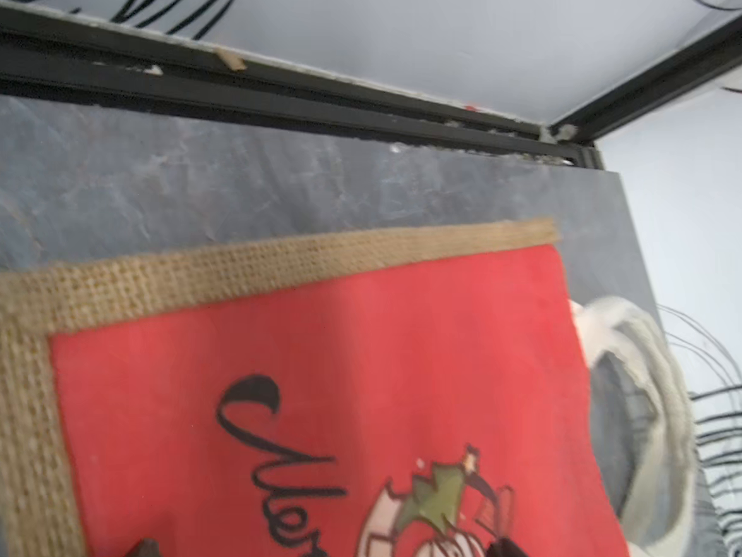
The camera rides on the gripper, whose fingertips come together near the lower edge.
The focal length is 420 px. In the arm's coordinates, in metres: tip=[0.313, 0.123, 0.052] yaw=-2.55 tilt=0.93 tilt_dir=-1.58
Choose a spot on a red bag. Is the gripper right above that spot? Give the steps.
Red bag: pixel (324, 432)
Going straight down, the gripper lands at: (262, 528)
Error right in the image ≈ 0.020 m
Error up in the image ≈ 0.024 m
Image right, in the arm's axes = (cos(yaw), sin(yaw)) = (cos(-2.55), sin(-2.55)) = (-0.830, -0.558)
Image up, in the arm's axes = (-sin(yaw), cos(yaw)) = (0.558, -0.830)
Move = error right * image right + error up * image up = 0.020 * (-0.830, -0.558) + 0.024 * (0.558, -0.830) = (-0.003, -0.031) m
Target = tip + move = (0.313, 0.123) + (-0.003, -0.031) = (0.310, 0.092) m
Length of the move = sqrt((-0.003)^2 + (-0.031)^2) = 0.031 m
Lined up (within 0.02 m)? 0.031 >= 0.02, so no
